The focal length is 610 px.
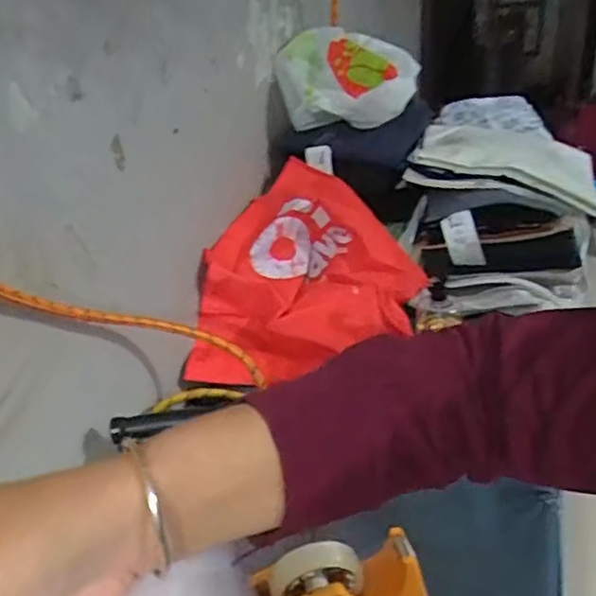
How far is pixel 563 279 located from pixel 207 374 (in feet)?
2.483

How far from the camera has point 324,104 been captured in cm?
126.4

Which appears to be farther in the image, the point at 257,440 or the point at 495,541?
the point at 495,541

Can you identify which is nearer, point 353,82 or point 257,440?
point 257,440

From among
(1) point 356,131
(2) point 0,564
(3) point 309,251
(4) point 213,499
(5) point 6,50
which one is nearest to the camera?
(2) point 0,564

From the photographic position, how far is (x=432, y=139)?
1.425m

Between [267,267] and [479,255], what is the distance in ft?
1.367

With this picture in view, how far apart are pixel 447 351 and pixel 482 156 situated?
1.060 metres

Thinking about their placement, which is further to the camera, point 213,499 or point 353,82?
point 353,82

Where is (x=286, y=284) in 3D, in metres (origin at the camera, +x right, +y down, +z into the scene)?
(-0.022, -0.026, 1.154)

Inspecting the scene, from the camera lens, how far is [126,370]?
87.5 cm

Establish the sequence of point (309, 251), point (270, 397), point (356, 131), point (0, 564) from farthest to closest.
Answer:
point (356, 131)
point (309, 251)
point (270, 397)
point (0, 564)

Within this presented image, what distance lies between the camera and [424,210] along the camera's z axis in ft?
4.176

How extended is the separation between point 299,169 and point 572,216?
56.0cm

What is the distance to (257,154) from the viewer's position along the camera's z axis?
50.59 inches

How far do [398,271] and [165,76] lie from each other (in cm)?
55.2

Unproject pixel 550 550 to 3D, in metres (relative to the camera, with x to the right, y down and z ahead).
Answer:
(0.271, 0.271, 0.656)

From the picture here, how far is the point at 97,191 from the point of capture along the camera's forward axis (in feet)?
2.618

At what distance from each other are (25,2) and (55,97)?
103 mm

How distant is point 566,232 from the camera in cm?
122.8

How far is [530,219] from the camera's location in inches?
46.87

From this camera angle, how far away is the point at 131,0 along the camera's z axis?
2.522 feet

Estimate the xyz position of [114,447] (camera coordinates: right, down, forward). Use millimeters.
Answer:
(-236, 192, 786)
